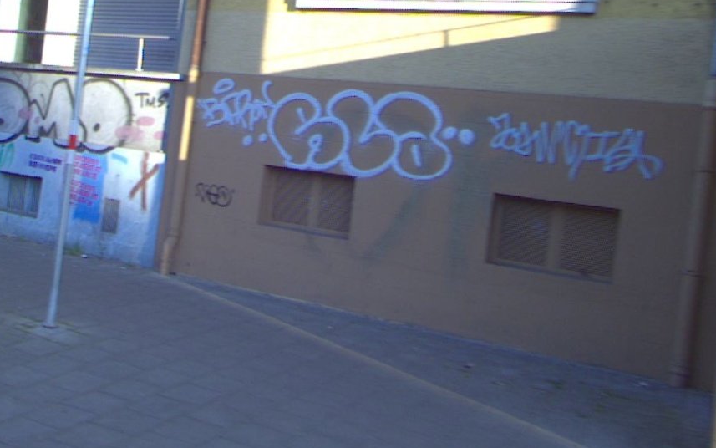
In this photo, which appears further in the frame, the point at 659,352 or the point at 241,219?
the point at 241,219

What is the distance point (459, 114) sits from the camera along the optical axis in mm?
7589

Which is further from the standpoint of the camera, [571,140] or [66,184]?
[66,184]

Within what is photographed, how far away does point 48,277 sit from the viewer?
7.53 meters

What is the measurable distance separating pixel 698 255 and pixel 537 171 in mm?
1338

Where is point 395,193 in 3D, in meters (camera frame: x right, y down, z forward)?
(0.32, -0.28, 7.81)

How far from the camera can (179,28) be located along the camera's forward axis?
8744 mm

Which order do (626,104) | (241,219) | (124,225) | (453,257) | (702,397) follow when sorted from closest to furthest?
(702,397) < (626,104) < (453,257) < (241,219) < (124,225)

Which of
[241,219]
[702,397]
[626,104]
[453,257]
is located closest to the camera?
[702,397]

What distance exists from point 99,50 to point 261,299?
472 centimetres

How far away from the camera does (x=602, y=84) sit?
23.7 feet

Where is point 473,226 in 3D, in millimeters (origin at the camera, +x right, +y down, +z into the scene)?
(982, 7, 7556)

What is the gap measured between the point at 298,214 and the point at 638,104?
3.23 meters

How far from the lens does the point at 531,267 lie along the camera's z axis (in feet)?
24.9

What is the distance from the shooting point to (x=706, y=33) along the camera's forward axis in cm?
696

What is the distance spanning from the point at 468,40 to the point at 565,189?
60.0 inches

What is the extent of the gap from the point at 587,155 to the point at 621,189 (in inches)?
14.3

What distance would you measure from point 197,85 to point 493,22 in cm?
306

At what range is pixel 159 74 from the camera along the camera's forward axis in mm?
10337

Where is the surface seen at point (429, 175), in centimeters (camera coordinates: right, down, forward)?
(63, -43, 769)

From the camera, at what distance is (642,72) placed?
23.3 ft

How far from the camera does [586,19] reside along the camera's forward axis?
7247mm
